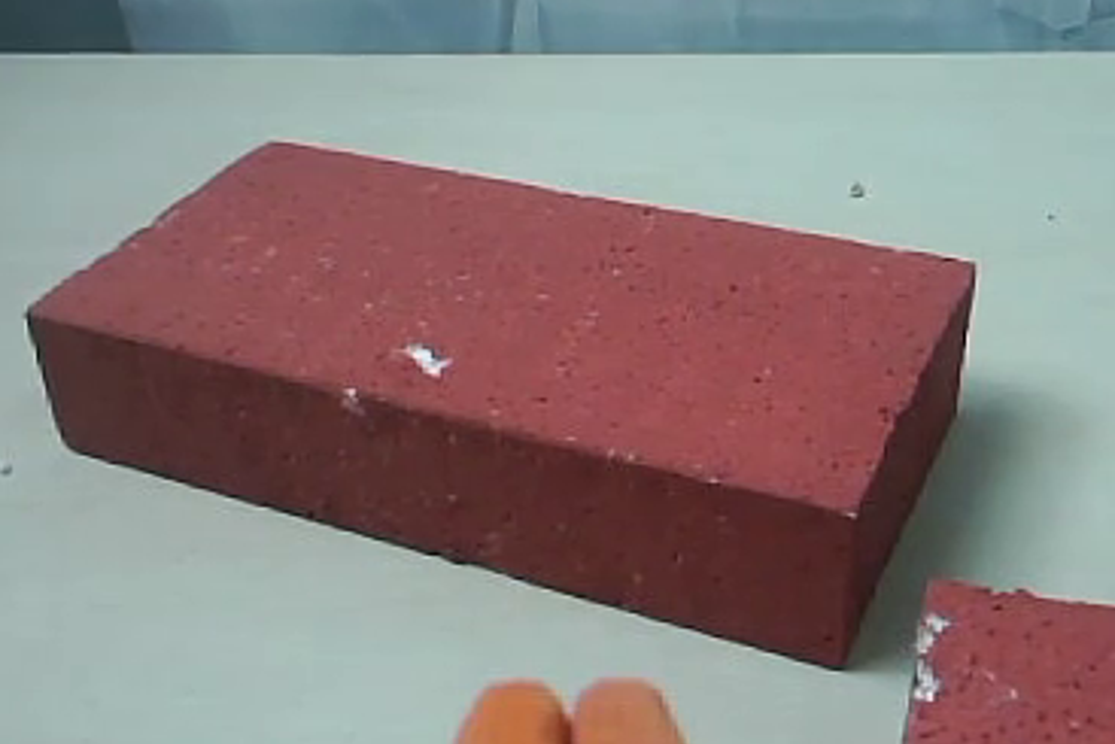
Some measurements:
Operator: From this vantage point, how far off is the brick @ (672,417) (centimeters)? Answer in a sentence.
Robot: From the viewpoint of this photo, the brick @ (672,417) is 36.2 cm away.
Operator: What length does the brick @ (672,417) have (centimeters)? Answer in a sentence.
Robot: Measured along its longest side, the brick @ (672,417) is about 24.2 cm.
